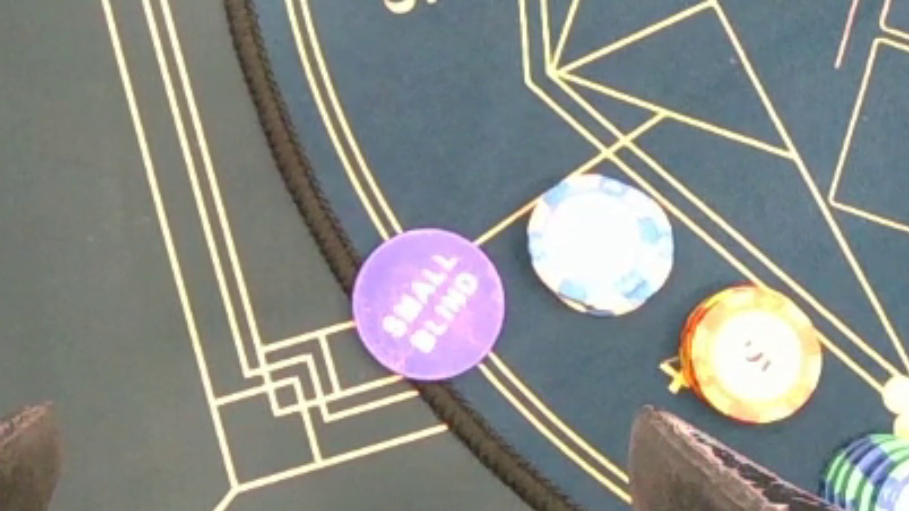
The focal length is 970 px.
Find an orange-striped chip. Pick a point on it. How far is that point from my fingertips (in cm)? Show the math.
Where the fingertips would meet: pixel (342, 430), depth ≈ 14.8 cm
Orange-striped chip: pixel (749, 342), depth ≈ 29.4 cm
Forward = object depth − fingertip depth = 29.4 − 14.8 = 14.6 cm
Right of the fingertips ≈ 11.5 cm
Down from the fingertips ≈ -0.2 cm
Straight-line distance = √(forward² + right² + down²) = √(14.6² + 11.5² + (-0.2)²) = 18.6 cm
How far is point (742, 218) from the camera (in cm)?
31.3
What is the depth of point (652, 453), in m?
0.14
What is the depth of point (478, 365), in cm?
30.6
